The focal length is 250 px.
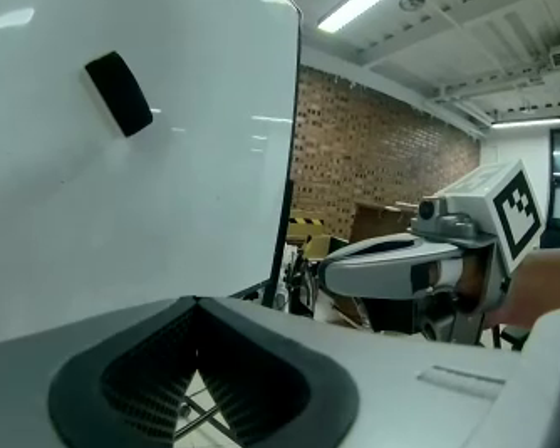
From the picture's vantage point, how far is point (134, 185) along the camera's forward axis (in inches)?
13.24

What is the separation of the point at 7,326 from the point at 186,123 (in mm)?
427

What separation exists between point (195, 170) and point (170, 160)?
0.216ft

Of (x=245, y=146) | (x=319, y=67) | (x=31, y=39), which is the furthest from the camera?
(x=319, y=67)

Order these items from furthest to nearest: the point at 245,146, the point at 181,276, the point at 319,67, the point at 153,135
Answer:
the point at 319,67
the point at 245,146
the point at 181,276
the point at 153,135

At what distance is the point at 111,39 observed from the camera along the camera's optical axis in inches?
9.39

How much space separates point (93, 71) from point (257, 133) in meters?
0.433

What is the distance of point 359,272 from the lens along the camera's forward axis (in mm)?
184

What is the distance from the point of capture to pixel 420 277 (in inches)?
7.10

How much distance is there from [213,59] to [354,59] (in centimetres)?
344.7

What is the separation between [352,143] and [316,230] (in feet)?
4.340

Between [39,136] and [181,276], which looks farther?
[181,276]

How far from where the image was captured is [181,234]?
0.451m

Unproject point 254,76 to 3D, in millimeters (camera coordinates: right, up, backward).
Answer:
(-47, 358, -557)

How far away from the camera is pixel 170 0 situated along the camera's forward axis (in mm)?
302

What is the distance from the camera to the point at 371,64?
121.81 inches

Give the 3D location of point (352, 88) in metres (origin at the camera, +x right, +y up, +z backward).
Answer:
(1.030, 1.701, -3.095)

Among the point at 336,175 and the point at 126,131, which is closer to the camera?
the point at 126,131

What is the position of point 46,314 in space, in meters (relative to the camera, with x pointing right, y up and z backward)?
(-0.302, -0.143, -0.246)

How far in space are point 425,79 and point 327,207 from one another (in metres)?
2.617

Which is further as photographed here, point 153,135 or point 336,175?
point 336,175

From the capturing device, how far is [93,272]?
0.302 meters

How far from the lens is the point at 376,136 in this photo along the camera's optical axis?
11.033 ft
